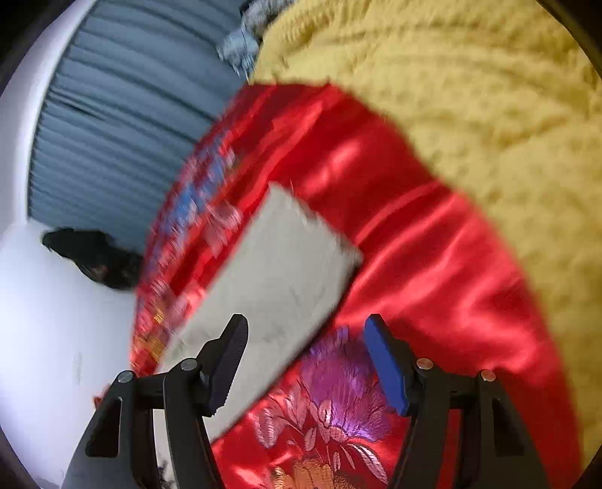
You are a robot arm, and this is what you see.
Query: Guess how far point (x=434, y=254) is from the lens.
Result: 0.101 metres
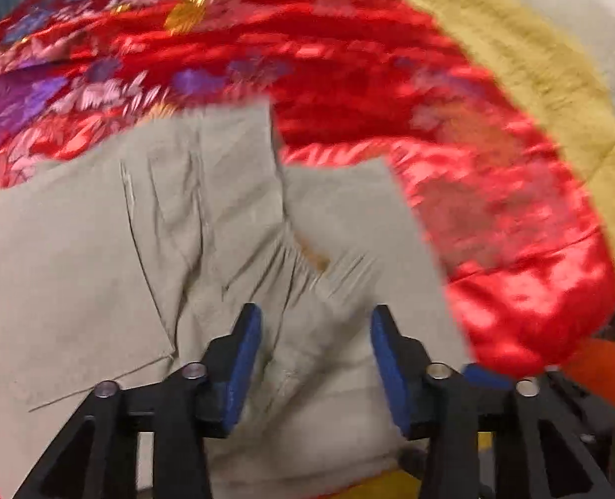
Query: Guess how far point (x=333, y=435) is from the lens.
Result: 0.137 metres
